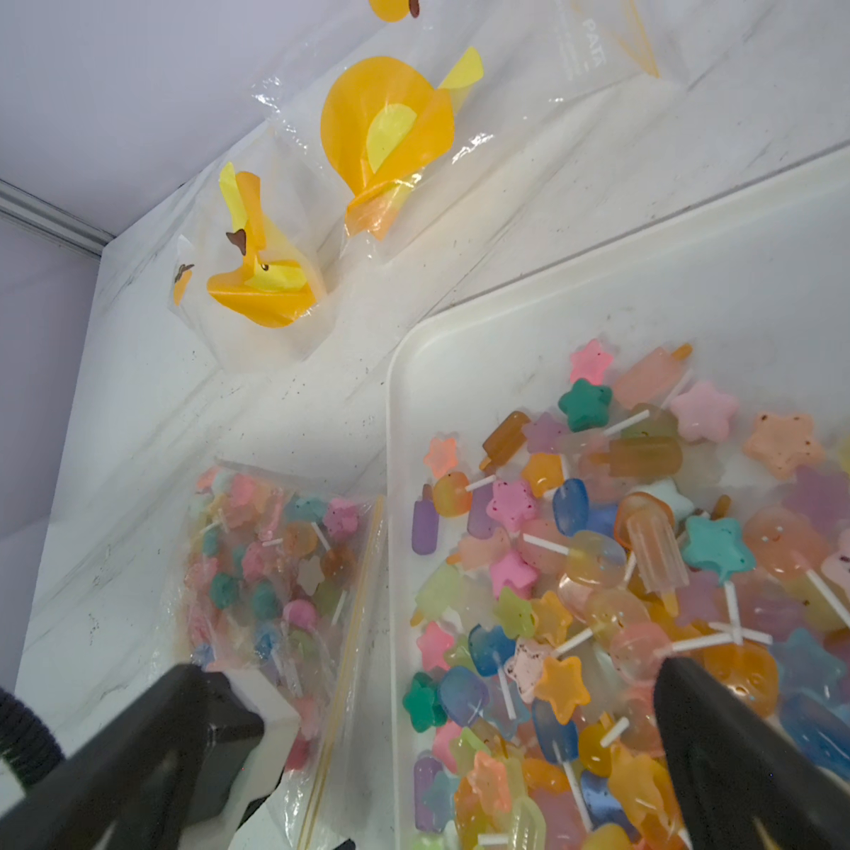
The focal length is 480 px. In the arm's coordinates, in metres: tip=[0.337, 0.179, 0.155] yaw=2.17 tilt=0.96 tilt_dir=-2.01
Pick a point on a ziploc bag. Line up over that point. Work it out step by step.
Ziploc bag: at (271, 594)
Where the gripper would land: (603, 639)
Error right in the image ≈ -0.210 m
Error up in the image ≈ 0.013 m
Image right, in the arm's axes = (cos(yaw), sin(yaw)) = (cos(2.17), sin(2.17)) = (-0.564, 0.826)
Image up, in the arm's axes = (-sin(yaw), cos(yaw)) = (-0.826, -0.564)
Move = error right × image right + error up × image up = -0.210 × (-0.564, 0.826) + 0.013 × (-0.826, -0.564) = (0.108, -0.181) m
Goal = tip + move = (0.337, 0.179) + (0.108, -0.181) = (0.445, -0.002) m
Length of the move = √(0.108² + (-0.181)²) = 0.211 m
Lined up to begin with (within 0.02 m)? 0.211 ≥ 0.02, so no
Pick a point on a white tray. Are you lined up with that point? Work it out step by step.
White tray: at (838, 285)
Where the gripper would land: (603, 639)
Error right in the image ≈ 0.096 m
Error up in the image ≈ 0.120 m
Image right, in the arm's axes = (cos(yaw), sin(yaw)) = (cos(2.17), sin(2.17)) = (-0.564, 0.826)
Image up, in the arm's axes = (-sin(yaw), cos(yaw)) = (-0.826, -0.564)
Move = error right × image right + error up × image up = 0.096 × (-0.564, 0.826) + 0.120 × (-0.826, -0.564) = (-0.153, 0.012) m
Goal = tip + move = (0.337, 0.179) + (-0.153, 0.012) = (0.184, 0.191) m
Length of the move = √((-0.153)² + 0.012²) = 0.153 m
Lined up (within 0.02 m)? 0.153 ≥ 0.02, so no
